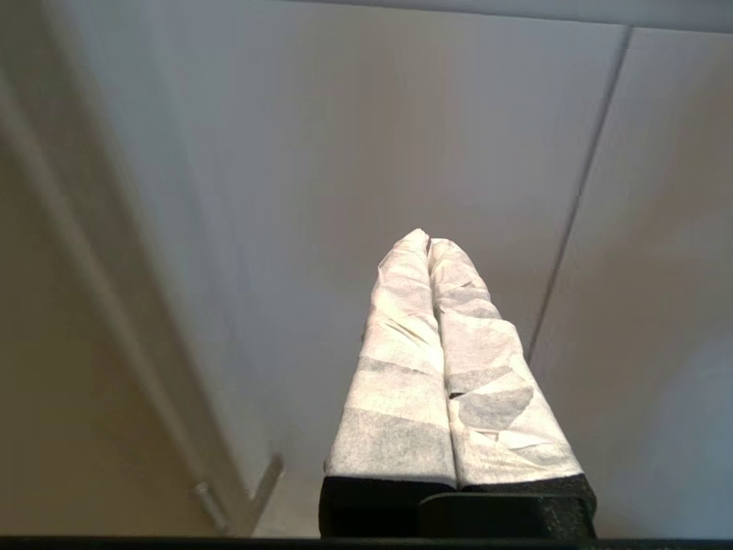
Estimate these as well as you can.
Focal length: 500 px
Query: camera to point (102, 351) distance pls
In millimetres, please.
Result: 570 millimetres
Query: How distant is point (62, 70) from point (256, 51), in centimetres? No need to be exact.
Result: 18 centimetres
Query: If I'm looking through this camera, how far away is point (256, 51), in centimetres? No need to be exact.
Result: 52 centimetres
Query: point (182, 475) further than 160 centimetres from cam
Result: no
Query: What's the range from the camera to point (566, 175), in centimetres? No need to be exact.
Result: 53 centimetres
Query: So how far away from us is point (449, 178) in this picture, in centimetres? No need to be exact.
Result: 57 centimetres
